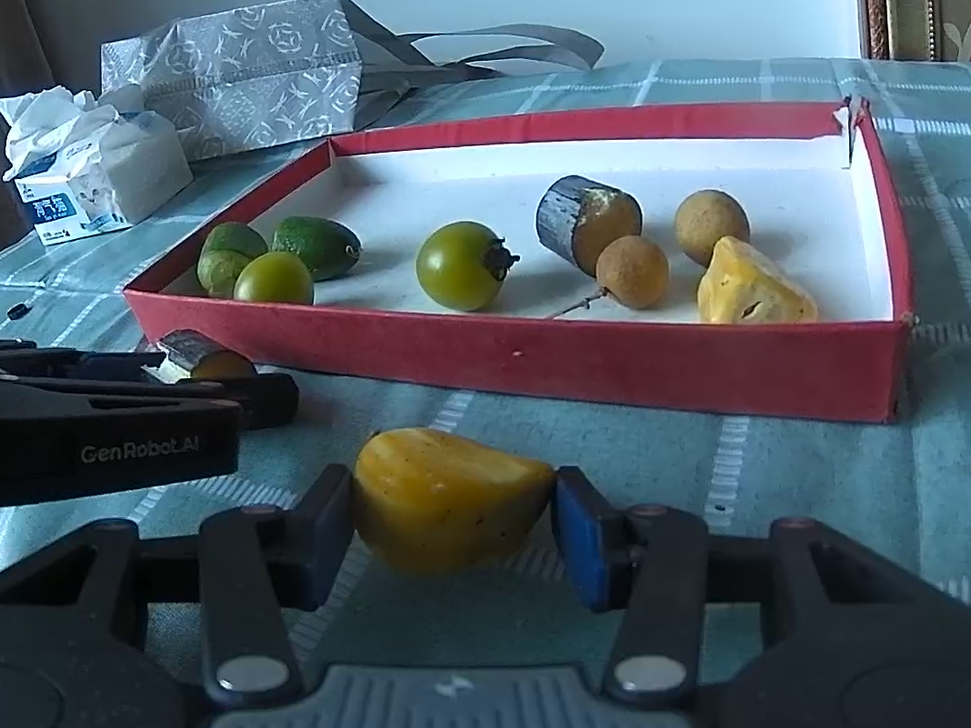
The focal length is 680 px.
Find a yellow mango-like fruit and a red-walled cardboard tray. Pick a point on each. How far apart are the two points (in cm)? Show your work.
Yellow mango-like fruit: at (437, 501), depth: about 12.6 cm
Red-walled cardboard tray: at (805, 169), depth: about 29.8 cm
Difference across the image: about 20.9 cm
Depth difference = 29.8 - 12.6 = 17.2 cm
Straight-line distance = sqrt(difference across the image^2 + depth difference^2) = sqrt(20.9^2 + 17.2^2) = 27.1 cm
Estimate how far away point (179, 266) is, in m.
0.33
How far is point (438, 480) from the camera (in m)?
0.13
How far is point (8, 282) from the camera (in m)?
0.48
